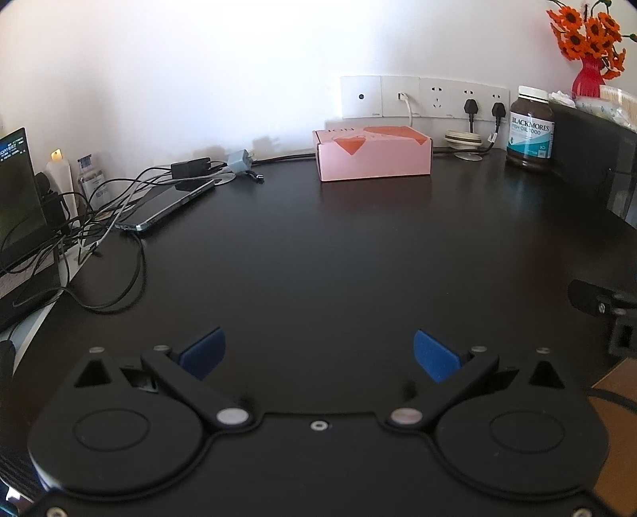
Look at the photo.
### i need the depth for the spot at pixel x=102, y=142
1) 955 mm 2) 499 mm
2) 499 mm

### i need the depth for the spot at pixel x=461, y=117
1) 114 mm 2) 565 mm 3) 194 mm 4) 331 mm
2) 565 mm

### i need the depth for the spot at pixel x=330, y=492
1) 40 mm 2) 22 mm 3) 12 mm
1) 40 mm

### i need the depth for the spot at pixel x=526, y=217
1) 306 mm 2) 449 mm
1) 306 mm

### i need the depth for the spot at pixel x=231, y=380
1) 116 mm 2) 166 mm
2) 166 mm

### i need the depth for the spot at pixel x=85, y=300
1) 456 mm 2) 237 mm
2) 237 mm

